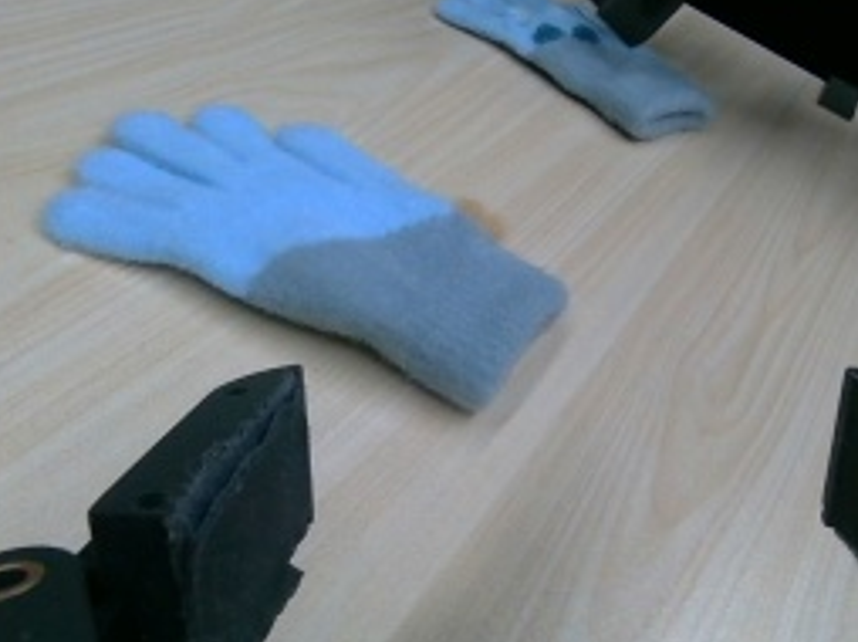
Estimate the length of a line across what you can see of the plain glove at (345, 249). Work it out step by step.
Physical span: about 13.3 cm
Edge pixels: (99, 148), (542, 330)
Span in pixels = sqrt((542 - 99)^2 + (330 - 148)^2) = 479 px
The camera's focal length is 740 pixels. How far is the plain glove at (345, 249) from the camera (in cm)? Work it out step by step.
Depth = focal length * physical span / span in pixels = 740 * 13.3 / 479 = 20.5 cm
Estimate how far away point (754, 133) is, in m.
0.353
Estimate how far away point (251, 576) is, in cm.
7.8
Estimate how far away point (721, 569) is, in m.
0.181
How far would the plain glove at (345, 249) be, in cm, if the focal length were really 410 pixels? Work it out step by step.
Depth = focal length * physical span / span in pixels = 410 * 13.3 / 479 = 11.4 cm
